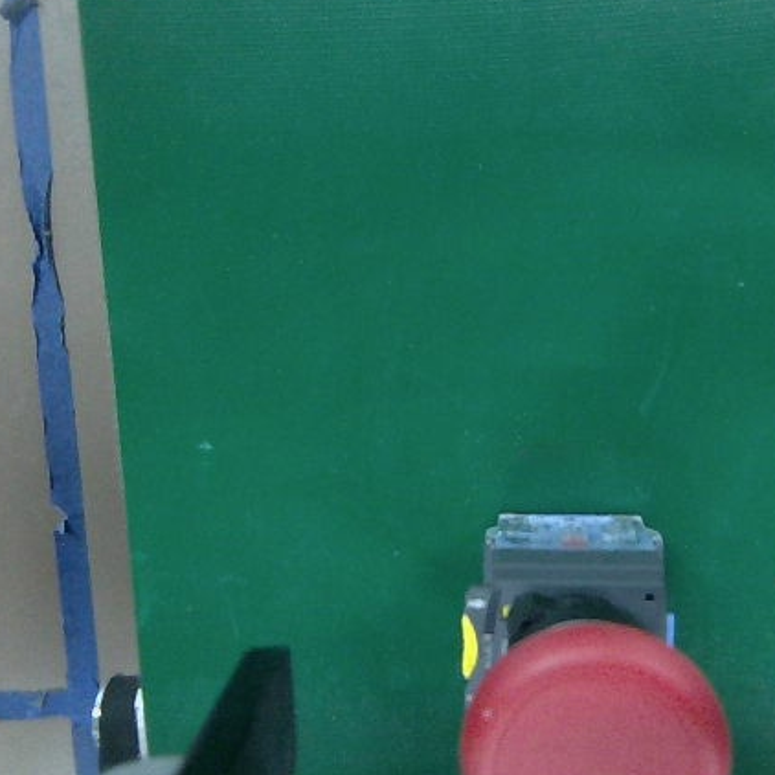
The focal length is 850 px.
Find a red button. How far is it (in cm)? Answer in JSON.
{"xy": [592, 707], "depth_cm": 13.9}
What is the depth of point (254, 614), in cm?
19.0
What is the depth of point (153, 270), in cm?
18.1
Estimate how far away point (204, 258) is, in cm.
18.1
